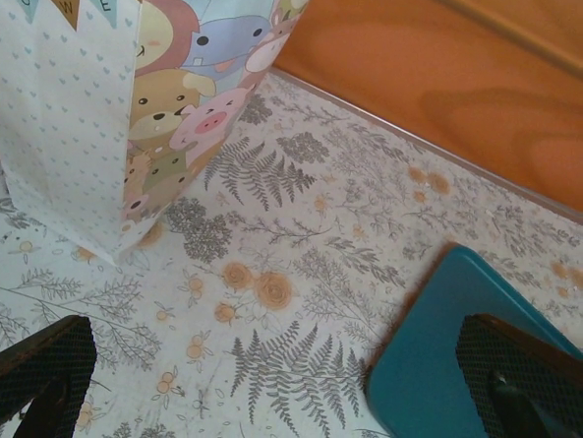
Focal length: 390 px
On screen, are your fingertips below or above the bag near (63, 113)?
The fingertips appear below the bag near (63, 113) in the photo.
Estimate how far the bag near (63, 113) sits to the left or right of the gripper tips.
From here, 12 centimetres left.
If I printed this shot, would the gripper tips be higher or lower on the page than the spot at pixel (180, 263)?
In the shot, the gripper tips appear lower than the spot at pixel (180, 263).
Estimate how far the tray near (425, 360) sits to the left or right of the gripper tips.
From here, 16 centimetres right.
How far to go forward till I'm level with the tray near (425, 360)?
22 centimetres more.
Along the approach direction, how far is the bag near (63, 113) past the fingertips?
14 centimetres along the approach axis.
